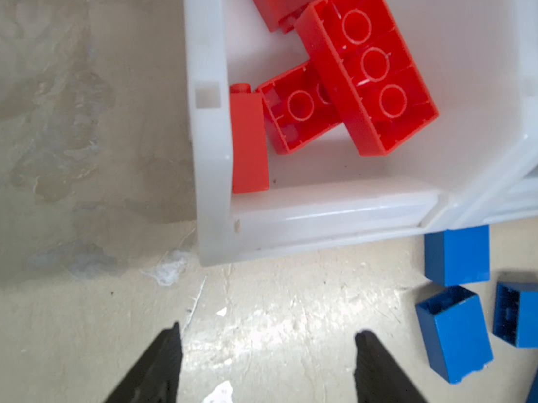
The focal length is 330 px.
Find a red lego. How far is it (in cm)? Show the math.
Location: (345, 26)
Edges: (326, 88), (407, 48)
Size in the image = sqrt((407 - 326)^2 + (88 - 48)^2) = 90 px
True size: about 3.7 cm
Distance = focal length * true size / size in the image = 330 * 3.7 / 90 = 13.6 cm
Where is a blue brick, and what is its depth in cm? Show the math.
Location: (452, 324)
Edges: (424, 342), (486, 327)
Size in the image = sqrt((486 - 424)^2 + (342 - 327)^2) = 64 px
True size: about 3.6 cm
Distance = focal length * true size / size in the image = 330 * 3.6 / 64 = 18.6 cm
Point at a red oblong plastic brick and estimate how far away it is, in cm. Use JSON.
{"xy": [300, 111], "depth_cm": 15.3}
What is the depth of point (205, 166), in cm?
9.0
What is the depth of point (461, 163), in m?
0.136
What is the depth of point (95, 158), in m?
0.151
